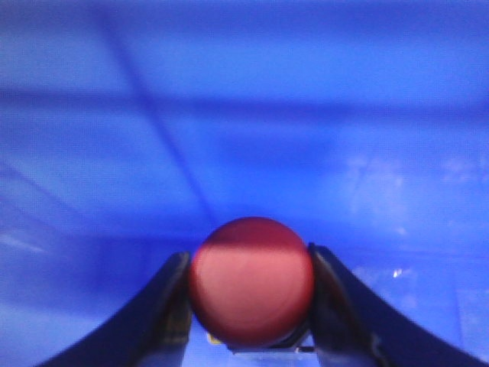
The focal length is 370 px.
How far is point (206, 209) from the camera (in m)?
0.138
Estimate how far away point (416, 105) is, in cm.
7.3
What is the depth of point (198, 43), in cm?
6.5
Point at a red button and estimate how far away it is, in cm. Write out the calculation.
Location: (252, 279)
Edges: (247, 218), (256, 350)
Apparent span = √((256 - 247)² + (350 - 218)²) = 132 px
Actual span ≈ 3.3 cm
Distance = focal length × actual span / apparent span = 370 × 3.3 / 132 = 9.2 cm
